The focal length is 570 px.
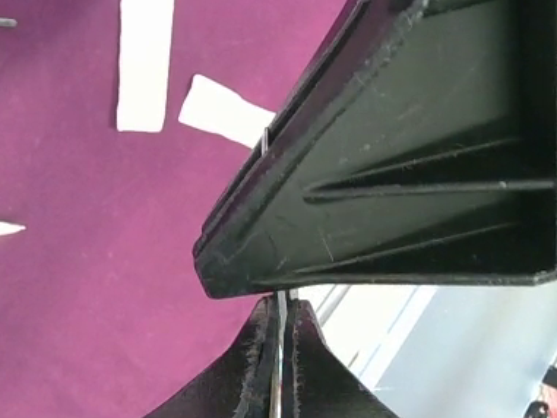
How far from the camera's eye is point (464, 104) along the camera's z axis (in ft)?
0.335

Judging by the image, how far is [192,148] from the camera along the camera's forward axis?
0.275 meters

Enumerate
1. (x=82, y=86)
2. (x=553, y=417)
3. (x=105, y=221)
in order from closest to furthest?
(x=82, y=86) < (x=105, y=221) < (x=553, y=417)

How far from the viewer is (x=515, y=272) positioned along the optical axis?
0.112 meters

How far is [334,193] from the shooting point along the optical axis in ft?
0.358

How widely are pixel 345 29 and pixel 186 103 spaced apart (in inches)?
6.53

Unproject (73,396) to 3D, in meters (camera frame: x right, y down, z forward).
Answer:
(-0.092, 0.085, 0.263)

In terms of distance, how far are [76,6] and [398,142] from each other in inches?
6.51

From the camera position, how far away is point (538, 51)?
0.092 metres

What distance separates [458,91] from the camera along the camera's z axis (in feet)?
0.330

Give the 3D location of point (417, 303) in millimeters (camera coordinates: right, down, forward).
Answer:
(117, 79, 471)

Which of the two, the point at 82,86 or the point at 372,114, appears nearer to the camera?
the point at 372,114

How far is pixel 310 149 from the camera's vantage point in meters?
0.105

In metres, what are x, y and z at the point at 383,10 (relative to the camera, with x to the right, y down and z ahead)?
(0.017, -0.033, 0.093)

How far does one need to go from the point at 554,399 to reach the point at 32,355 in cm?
77.3

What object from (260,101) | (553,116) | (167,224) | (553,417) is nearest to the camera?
(553,116)

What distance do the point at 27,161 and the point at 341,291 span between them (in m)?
0.236

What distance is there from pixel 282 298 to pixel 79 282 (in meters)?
0.141

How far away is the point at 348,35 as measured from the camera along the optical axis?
10.7 cm

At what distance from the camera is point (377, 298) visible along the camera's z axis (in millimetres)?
432

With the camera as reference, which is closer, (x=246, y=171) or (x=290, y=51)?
(x=246, y=171)

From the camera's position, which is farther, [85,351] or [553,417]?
[553,417]

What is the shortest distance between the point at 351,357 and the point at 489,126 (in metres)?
0.346
